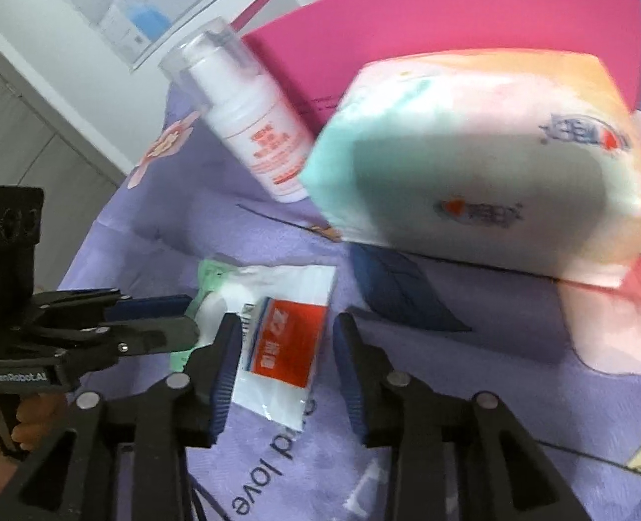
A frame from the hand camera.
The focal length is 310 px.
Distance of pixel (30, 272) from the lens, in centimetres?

13.9 cm

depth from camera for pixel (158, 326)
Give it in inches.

5.2 in

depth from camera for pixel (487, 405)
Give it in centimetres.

6.9 cm

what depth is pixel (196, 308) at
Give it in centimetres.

16.1 cm

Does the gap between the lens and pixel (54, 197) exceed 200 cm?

no

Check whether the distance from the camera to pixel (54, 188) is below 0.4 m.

no

